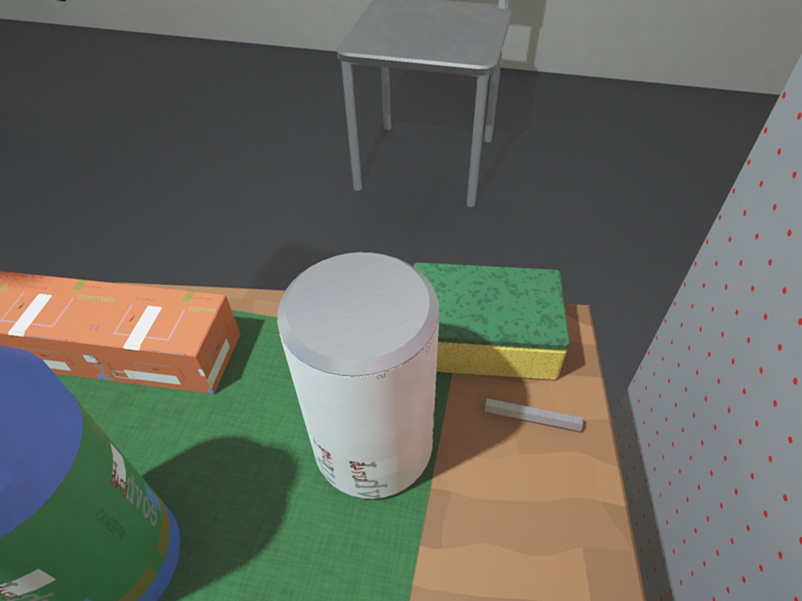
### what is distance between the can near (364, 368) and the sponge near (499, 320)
14.1 centimeters.

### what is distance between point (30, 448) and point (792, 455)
30.5 centimeters.

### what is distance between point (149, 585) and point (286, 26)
267.4 centimeters.

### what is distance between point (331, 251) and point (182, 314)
133.8 centimeters.

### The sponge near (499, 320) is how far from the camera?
32.8 centimeters.

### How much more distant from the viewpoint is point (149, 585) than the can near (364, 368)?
4.8 centimeters.

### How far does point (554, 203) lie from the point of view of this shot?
179.3 centimeters.

